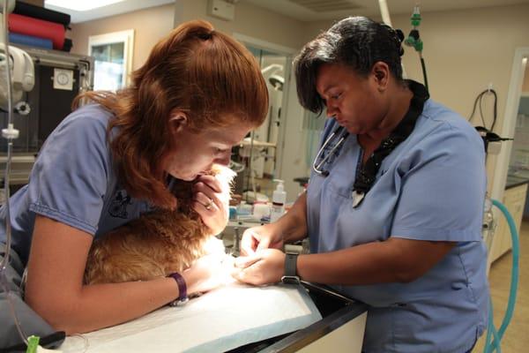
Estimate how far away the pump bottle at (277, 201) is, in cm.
211.1
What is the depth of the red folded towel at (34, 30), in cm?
211.3
